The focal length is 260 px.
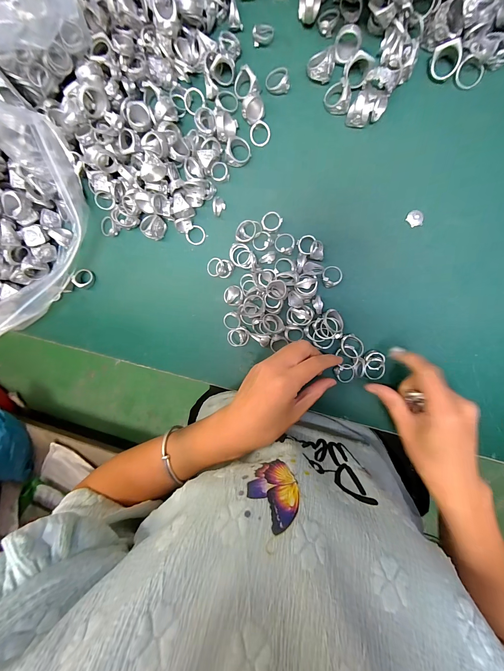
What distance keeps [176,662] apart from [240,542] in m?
0.053

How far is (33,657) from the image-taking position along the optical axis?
0.428 feet

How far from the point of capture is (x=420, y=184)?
0.272 m

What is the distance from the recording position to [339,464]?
0.788 ft

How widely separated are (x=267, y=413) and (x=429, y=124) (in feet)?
1.077

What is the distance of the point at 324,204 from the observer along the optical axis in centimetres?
29.0

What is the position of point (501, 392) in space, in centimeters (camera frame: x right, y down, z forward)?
(26.7, 6.1, 27.9)

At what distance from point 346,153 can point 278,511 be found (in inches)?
13.35

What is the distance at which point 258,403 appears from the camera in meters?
0.231

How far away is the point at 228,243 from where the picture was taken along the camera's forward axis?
0.305 meters

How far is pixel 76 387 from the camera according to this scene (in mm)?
1193

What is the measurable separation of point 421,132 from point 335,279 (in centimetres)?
16.7

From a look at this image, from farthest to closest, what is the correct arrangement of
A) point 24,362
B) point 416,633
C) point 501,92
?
point 24,362 > point 501,92 > point 416,633

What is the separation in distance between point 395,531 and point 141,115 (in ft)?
1.449

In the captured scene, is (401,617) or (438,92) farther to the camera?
(438,92)

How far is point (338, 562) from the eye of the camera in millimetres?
154

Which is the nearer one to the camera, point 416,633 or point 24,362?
point 416,633

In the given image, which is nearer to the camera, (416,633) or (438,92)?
(416,633)

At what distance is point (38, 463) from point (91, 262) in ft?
3.479

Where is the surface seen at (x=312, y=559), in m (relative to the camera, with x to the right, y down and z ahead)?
(0.035, 0.130, 0.151)

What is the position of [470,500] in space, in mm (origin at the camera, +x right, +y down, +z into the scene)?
(189, 142, 225)

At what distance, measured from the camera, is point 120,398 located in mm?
1136

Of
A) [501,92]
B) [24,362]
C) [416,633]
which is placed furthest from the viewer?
[24,362]
